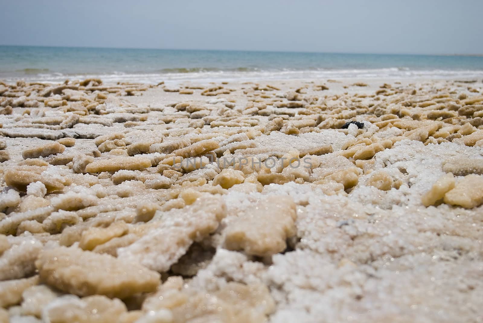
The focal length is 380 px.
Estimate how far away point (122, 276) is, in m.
0.361
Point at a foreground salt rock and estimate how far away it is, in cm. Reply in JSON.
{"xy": [93, 273], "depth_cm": 36.2}
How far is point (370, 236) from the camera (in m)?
0.445
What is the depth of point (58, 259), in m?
0.385
